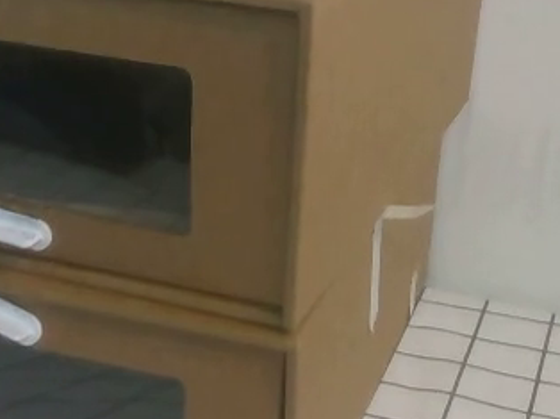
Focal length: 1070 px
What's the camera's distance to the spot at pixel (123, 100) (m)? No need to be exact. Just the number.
0.45
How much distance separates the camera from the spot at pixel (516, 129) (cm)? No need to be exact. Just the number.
74
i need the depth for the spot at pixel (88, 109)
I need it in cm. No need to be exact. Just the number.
46
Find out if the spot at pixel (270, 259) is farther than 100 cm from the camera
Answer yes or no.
no
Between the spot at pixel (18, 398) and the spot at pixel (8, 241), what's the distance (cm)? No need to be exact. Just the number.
8
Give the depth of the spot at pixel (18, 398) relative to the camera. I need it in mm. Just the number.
518
